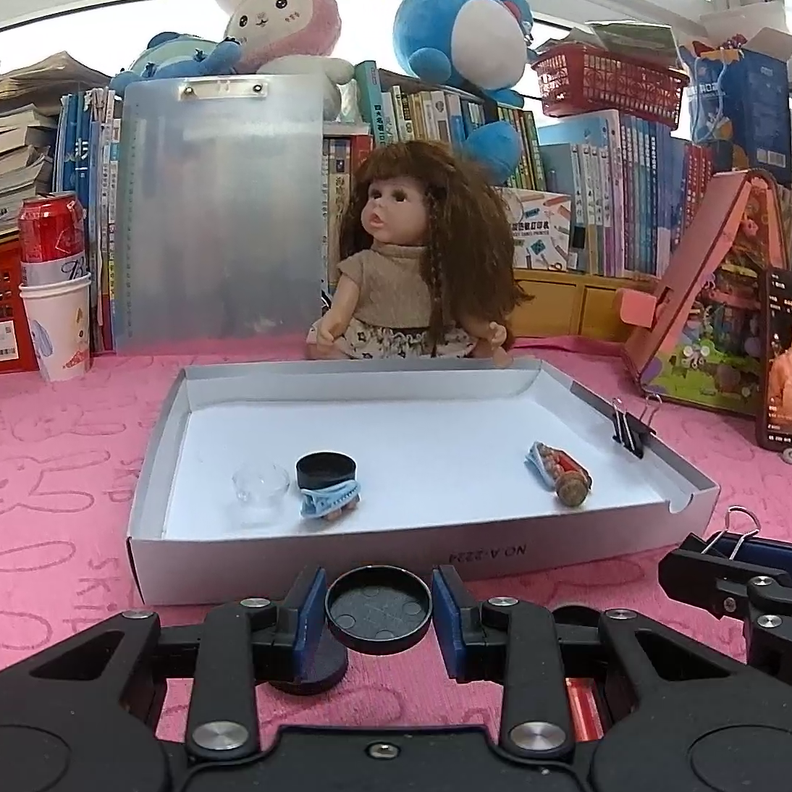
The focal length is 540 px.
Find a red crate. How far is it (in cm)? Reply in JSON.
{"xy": [580, 78], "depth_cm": 56.1}
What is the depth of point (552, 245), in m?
0.61
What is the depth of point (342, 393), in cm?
42.9
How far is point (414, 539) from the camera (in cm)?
22.1
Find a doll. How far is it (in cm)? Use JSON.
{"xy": [427, 281], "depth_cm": 50.1}
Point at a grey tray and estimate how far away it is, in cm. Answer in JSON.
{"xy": [439, 438], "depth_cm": 37.8}
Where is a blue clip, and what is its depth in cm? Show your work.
Location: (318, 503)
Edges: (301, 505), (359, 494)
Apparent size = √((359 - 301)² + (505 - 494)²) = 59 px
Physical size ≈ 3.2 cm
Distance = focal length · physical size / apparent size = 540 · 3.2 / 59 = 29.3 cm
